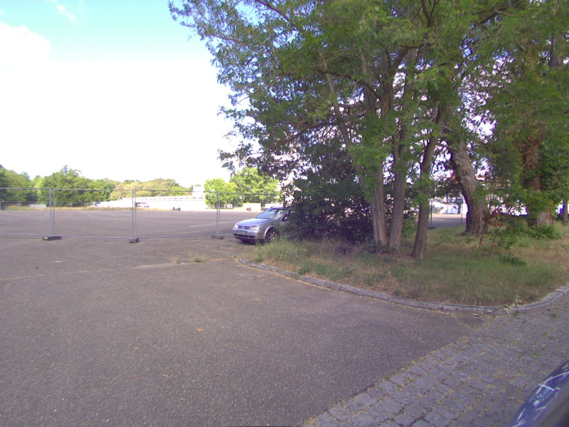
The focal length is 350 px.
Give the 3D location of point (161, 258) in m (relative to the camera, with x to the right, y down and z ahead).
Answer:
(-3.43, 1.21, 9.69)

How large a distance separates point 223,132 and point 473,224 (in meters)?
11.9

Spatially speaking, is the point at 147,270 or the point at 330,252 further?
the point at 330,252

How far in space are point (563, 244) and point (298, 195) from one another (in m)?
8.73

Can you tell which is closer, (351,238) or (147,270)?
(147,270)

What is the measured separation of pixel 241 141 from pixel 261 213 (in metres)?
4.35

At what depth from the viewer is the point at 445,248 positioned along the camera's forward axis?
470 inches

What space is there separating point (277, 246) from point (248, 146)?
330 centimetres

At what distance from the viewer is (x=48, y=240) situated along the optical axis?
1326 centimetres

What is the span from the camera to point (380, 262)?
7.96 meters

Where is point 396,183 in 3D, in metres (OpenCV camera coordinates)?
(6.89, -1.80, 22.20)

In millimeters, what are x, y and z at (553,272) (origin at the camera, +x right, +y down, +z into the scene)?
(5546, 1172, 7624)

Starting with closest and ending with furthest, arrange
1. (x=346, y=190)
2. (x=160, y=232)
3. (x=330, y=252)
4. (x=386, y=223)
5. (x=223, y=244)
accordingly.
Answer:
1. (x=330, y=252)
2. (x=346, y=190)
3. (x=386, y=223)
4. (x=223, y=244)
5. (x=160, y=232)

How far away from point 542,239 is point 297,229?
825 cm

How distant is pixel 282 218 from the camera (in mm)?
13489

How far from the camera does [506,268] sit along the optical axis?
7541 millimetres

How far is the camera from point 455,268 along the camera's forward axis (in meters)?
7.73

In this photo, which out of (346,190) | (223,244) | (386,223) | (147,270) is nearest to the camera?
(147,270)

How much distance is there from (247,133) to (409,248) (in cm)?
632

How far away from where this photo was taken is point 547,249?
1097cm

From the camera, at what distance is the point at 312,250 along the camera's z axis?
369 inches

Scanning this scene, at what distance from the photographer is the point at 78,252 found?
33.3 ft

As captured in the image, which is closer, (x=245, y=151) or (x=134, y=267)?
(x=134, y=267)
